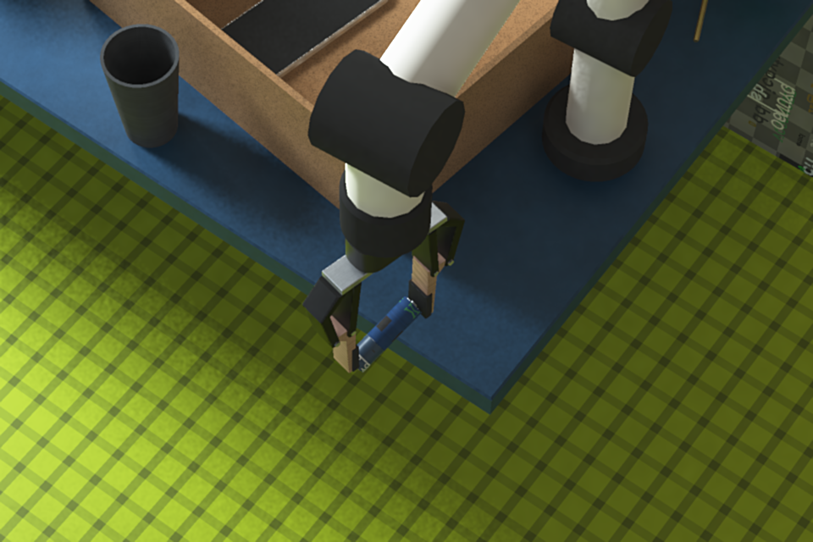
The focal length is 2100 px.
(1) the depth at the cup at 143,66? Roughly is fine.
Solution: 1.9 m
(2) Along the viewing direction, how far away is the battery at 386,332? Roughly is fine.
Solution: 1.6 m
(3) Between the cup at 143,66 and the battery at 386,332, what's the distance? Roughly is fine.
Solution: 0.4 m
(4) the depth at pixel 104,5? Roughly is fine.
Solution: 2.0 m
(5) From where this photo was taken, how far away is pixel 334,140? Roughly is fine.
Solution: 1.4 m
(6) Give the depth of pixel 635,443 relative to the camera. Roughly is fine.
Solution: 2.4 m
